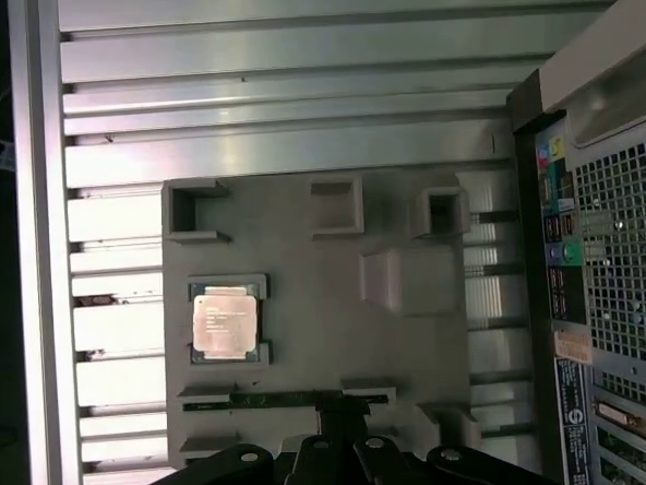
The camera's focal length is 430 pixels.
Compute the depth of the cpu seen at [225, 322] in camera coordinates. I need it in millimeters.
293 millimeters
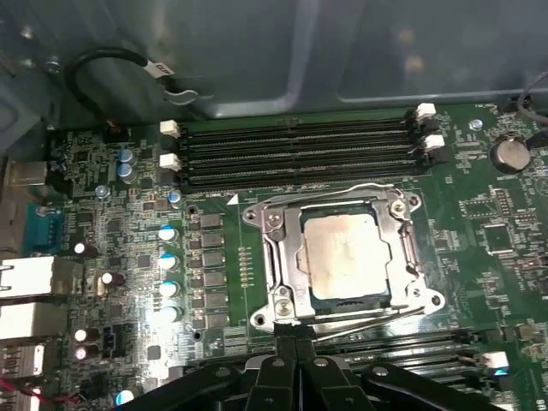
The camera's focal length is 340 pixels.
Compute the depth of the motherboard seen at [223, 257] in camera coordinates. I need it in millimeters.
182 millimeters
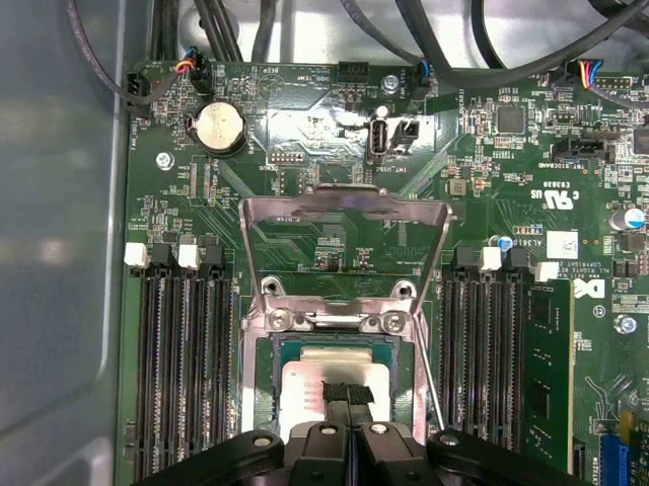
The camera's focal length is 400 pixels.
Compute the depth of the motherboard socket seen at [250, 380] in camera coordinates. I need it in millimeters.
166 millimeters
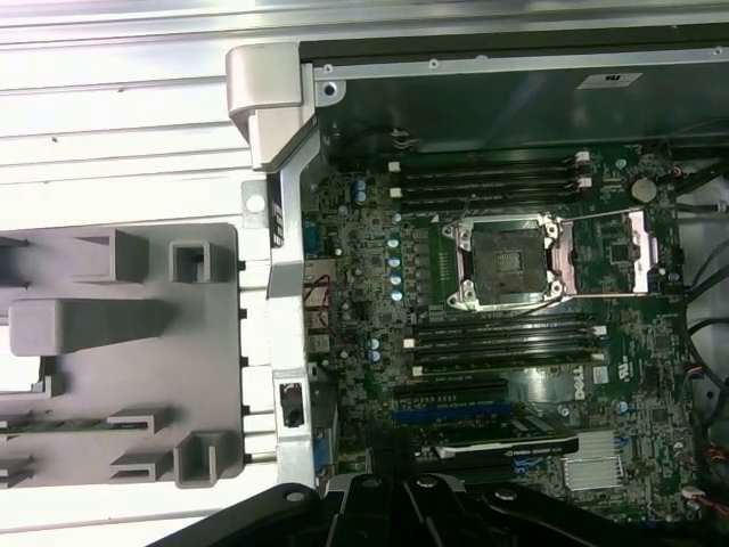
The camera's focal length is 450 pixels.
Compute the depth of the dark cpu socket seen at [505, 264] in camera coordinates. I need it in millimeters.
357 millimeters
